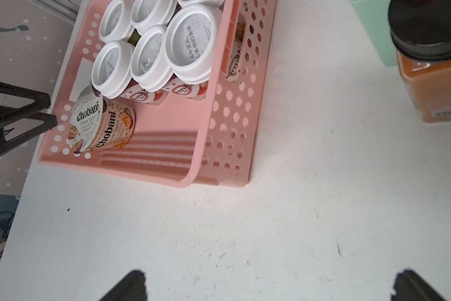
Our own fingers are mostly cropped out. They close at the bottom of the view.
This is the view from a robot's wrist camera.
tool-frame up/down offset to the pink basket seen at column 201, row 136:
Down: 22 millimetres
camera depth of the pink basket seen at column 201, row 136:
226 millimetres
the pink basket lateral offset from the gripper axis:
Left: 54 millimetres
